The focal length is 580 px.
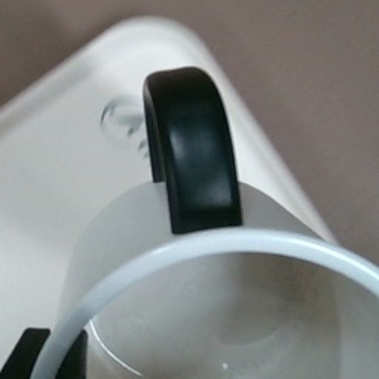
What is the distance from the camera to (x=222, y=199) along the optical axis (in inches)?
4.78

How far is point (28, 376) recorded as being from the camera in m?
0.13

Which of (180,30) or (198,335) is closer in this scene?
(198,335)

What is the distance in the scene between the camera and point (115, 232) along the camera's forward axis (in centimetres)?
14.6

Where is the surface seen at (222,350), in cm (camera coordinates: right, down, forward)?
(1.0, 5.3, 19.9)

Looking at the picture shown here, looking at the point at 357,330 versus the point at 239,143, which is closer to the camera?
the point at 357,330

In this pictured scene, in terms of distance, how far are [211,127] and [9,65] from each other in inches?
7.74

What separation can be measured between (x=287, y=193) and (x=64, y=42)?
140 mm

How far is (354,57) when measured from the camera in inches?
12.17

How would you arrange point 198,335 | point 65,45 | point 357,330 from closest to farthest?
point 357,330 → point 198,335 → point 65,45

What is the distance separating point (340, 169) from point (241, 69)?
75 mm

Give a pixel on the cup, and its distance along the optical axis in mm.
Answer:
(260, 367), 195 mm

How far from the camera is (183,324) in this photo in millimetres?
197

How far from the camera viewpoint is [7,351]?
0.31 meters

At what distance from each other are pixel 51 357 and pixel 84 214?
7.27 inches

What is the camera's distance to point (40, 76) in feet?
0.95

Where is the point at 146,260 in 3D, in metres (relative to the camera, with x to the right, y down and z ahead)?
(-0.009, 0.014, 0.116)

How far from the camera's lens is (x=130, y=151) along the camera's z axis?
0.30 meters
